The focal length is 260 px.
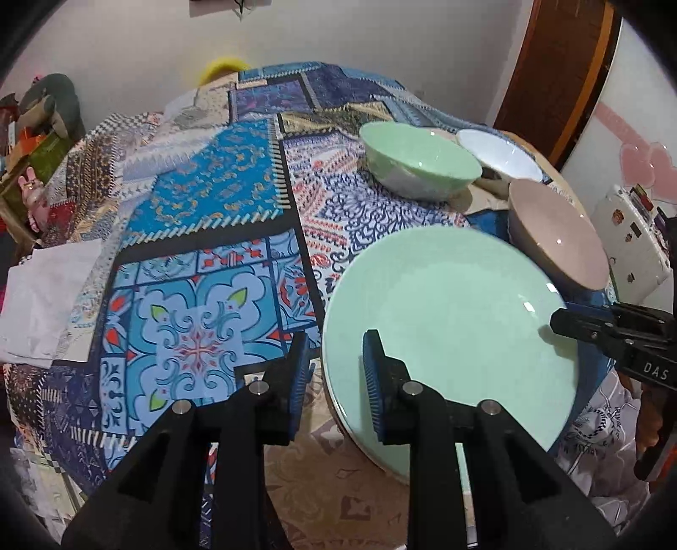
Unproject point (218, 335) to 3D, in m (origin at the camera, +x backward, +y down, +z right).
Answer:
(-0.174, 0.046, -0.089)

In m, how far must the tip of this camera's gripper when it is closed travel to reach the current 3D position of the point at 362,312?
0.027

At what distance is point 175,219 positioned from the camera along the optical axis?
0.237 m

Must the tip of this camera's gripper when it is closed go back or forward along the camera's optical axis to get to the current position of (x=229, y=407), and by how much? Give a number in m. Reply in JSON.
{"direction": "back", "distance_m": 0.064}

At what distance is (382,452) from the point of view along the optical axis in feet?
0.330

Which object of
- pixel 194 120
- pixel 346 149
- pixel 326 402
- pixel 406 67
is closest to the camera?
pixel 326 402

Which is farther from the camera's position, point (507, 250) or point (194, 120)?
point (194, 120)

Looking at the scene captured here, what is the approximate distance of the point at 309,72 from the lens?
0.575 metres

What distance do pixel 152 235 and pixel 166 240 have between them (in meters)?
0.024

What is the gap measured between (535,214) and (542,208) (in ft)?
0.058

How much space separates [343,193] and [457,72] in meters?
1.980

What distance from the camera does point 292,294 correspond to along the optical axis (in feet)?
0.635

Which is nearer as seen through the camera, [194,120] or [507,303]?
[507,303]

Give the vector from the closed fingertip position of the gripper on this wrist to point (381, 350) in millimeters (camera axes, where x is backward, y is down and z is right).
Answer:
(29, -3, 17)

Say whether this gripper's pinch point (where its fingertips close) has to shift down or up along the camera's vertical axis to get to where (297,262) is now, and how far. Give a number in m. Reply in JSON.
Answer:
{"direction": "up", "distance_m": 0.043}

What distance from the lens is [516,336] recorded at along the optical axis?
0.152 metres

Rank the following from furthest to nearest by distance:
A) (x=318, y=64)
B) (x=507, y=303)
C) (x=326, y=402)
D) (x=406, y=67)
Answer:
(x=406, y=67) > (x=318, y=64) > (x=507, y=303) > (x=326, y=402)

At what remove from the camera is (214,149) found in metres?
0.315

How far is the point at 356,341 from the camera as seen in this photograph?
0.139 m

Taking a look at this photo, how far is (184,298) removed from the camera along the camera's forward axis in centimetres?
18.7

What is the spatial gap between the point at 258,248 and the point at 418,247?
134 mm

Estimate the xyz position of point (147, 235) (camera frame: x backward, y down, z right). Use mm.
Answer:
(-220, -40, -205)

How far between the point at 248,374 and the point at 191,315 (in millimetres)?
68

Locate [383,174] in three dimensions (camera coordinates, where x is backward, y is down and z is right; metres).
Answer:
(-0.242, -0.097, 0.043)

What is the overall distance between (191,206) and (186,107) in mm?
535

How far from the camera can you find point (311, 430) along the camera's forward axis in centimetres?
13.5

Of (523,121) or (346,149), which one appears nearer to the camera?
(346,149)
